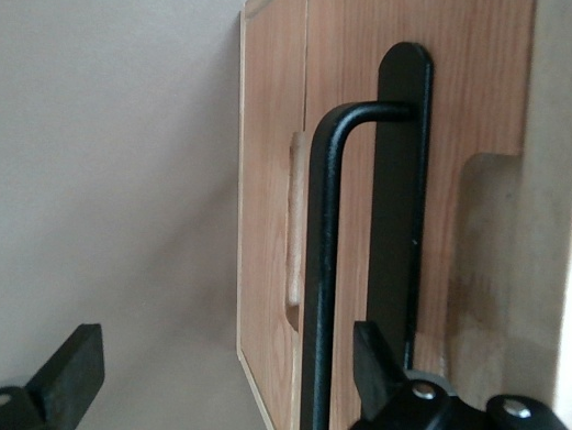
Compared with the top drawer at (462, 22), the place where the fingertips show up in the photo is lower.
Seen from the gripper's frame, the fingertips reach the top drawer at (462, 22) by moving 7 cm right, 10 cm up and 3 cm back.
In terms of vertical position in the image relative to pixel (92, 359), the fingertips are further up.
